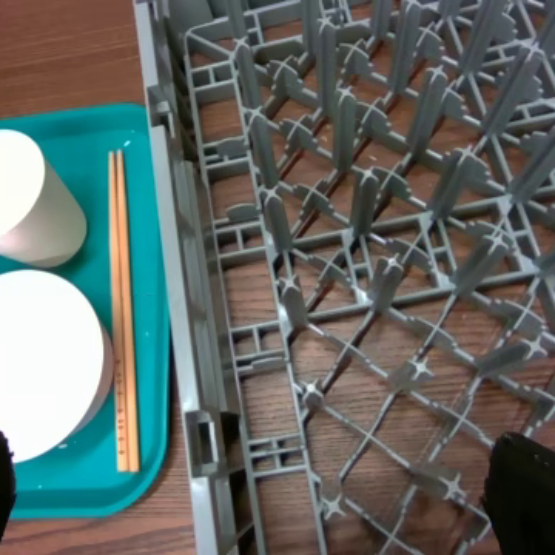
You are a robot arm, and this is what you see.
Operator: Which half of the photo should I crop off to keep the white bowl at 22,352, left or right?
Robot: right
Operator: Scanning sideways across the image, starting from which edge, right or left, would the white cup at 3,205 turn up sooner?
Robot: left
